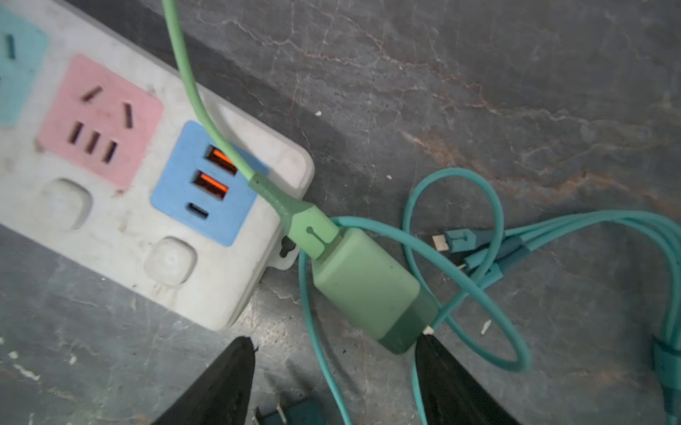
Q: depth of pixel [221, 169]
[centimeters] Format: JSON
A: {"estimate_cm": 8.9}
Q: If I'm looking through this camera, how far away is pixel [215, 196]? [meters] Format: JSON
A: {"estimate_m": 0.091}
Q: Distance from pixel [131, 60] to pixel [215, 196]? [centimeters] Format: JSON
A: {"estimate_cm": 5.2}
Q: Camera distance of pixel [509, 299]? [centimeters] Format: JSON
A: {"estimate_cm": 13.5}
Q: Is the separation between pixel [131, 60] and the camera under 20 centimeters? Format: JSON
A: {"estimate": true}
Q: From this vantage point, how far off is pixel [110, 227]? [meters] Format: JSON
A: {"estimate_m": 0.089}
